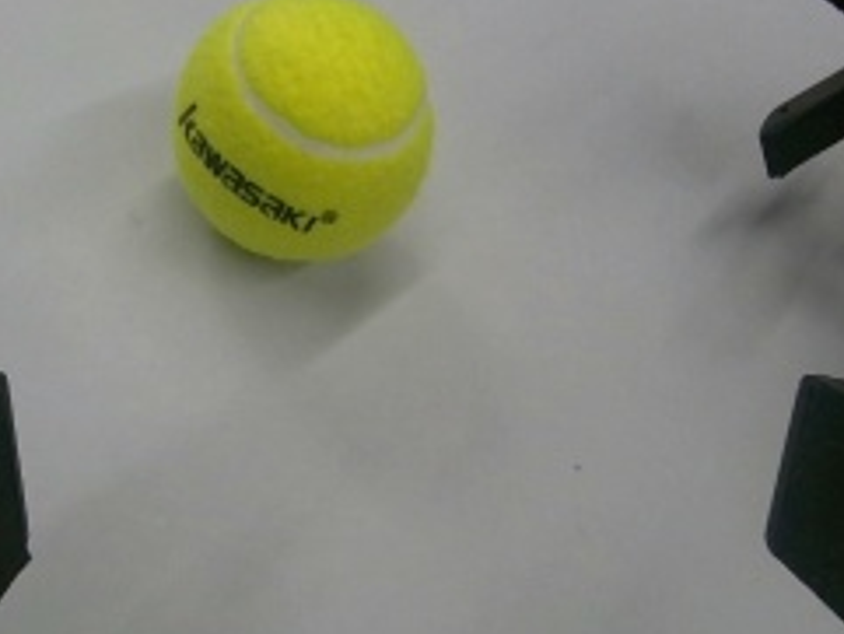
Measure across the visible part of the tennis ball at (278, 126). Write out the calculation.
True span: about 6.0 cm
Opposite edges: (176, 126), (432, 126)
Span in pixels = 432 - 176 = 256 px
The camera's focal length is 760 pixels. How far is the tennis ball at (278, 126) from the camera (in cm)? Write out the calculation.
Depth = focal length * true span / span in pixels = 760 * 6.0 / 256 = 17.8 cm
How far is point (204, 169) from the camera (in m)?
0.179
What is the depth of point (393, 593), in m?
0.179
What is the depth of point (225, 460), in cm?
18.4
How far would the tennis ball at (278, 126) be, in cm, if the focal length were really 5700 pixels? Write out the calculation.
Depth = focal length * true span / span in pixels = 5700 * 6.0 / 256 = 133.6 cm
